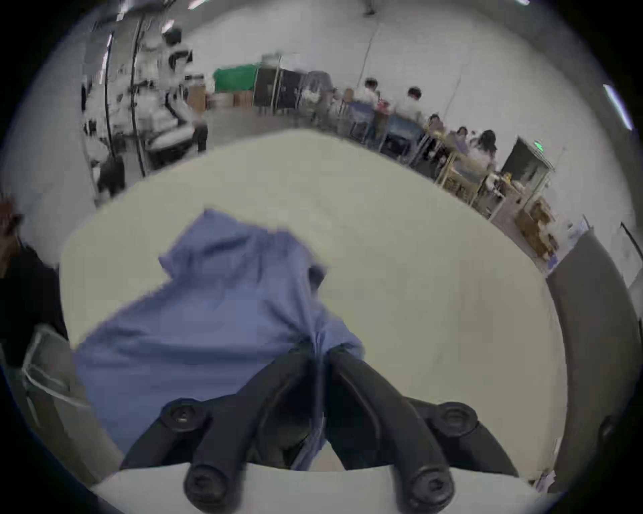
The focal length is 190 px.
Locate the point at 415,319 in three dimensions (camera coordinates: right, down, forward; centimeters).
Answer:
(18.0, 11.8, 32.7)

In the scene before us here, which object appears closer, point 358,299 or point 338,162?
point 358,299

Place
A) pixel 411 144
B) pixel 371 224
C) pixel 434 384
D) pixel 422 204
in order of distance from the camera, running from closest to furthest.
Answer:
pixel 434 384
pixel 371 224
pixel 422 204
pixel 411 144

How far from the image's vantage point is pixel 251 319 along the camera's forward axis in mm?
181

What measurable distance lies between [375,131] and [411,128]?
4.121 ft

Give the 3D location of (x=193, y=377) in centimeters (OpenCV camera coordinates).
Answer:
(-12.7, 11.9, 13.6)

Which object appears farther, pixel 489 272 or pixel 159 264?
pixel 489 272

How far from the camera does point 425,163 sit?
3382 mm

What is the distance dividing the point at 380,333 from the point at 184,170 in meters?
0.778

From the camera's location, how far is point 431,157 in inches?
133.65

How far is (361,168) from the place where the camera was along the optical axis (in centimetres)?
77.7

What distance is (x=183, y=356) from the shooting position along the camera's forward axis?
143 millimetres

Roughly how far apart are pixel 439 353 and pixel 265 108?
5548 mm

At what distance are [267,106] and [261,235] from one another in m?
5.220

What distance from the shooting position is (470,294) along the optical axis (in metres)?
0.399

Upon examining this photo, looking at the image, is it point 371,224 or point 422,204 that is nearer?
point 371,224

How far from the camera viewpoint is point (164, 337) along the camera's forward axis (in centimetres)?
14.5

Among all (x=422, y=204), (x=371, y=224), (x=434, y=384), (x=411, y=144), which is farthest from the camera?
(x=411, y=144)

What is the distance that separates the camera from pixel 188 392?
125 mm

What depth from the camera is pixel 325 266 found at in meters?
0.366

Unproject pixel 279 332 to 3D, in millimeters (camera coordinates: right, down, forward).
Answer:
(-41, 74, 175)

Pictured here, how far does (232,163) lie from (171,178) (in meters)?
0.231

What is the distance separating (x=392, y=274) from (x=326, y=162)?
56.9 cm
